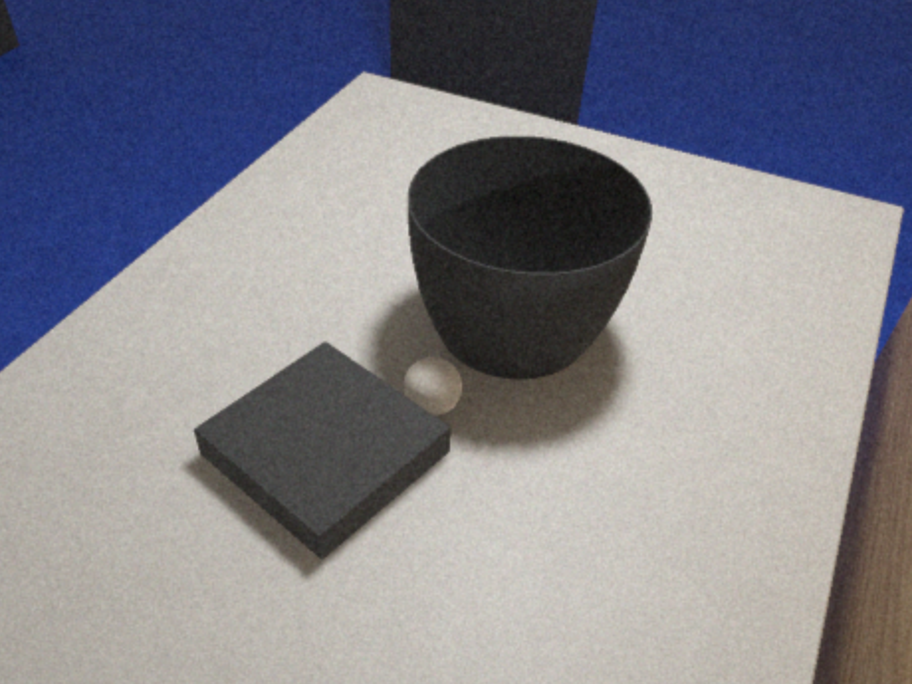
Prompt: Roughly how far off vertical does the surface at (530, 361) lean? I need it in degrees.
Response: 19°

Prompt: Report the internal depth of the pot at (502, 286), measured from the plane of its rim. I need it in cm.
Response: 15.5 cm

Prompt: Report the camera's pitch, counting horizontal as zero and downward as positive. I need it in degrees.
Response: 43°

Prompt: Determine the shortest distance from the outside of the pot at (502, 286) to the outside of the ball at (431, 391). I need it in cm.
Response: 2.4 cm

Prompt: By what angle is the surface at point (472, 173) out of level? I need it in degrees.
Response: 86°

